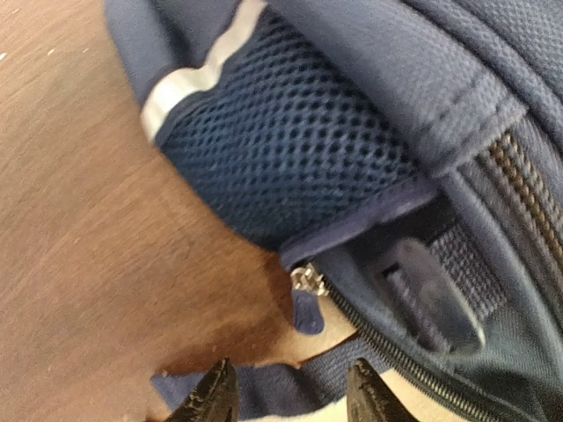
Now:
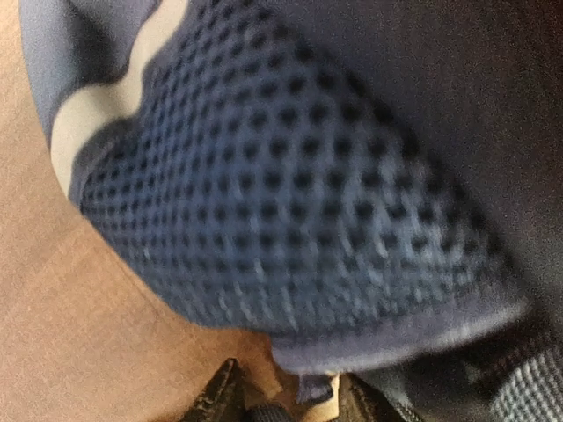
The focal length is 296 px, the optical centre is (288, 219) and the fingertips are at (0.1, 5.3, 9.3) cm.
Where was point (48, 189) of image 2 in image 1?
[109, 144]
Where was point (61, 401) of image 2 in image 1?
[89, 324]
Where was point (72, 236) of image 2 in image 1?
[127, 180]
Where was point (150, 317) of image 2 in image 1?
[185, 247]
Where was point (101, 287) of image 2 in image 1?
[146, 223]
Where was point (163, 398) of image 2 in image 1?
[184, 320]
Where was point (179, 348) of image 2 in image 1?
[205, 274]
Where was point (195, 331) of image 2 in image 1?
[221, 261]
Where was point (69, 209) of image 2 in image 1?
[132, 157]
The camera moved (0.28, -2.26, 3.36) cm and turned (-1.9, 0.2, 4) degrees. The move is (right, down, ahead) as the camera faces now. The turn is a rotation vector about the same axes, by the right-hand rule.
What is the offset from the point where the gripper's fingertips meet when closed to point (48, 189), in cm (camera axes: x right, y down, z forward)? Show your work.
In image 1: (109, 144)
Lens distortion: too large to triangulate
Depth by eye ≈ 8.9 cm
Right of the camera ≈ -9.4 cm
Down from the camera ≈ -1.2 cm
Offset = (right, down, depth) - fingertips = (-9.4, -1.2, 8.9) - (0.1, 5.3, 9.3) = (-9.5, -6.5, -0.4) cm
Between the fingers? no
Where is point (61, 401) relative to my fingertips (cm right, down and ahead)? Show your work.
In image 1: (89, 324)
Lens distortion: too large to triangulate
Depth by eye ≈ 8.3 cm
Right of the camera ≈ -9.7 cm
Down from the camera ≈ 7.7 cm
Offset = (right, down, depth) - fingertips = (-9.7, 7.7, 8.3) - (0.1, 5.3, 9.3) = (-9.8, 2.4, -1.0) cm
Between the fingers? no
